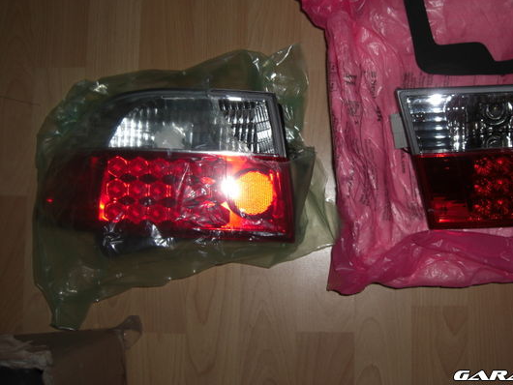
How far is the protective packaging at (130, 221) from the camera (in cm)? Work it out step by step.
Endpoints: (33, 236), (324, 174)
Real size: about 33.0 cm
Size in pixels = sqrt((324 - 33)^2 + (236 - 174)^2) = 298 px
Focal length: about 680 px
Distance = focal length * real size / size in pixels = 680 * 33.0 / 298 = 75.3 cm
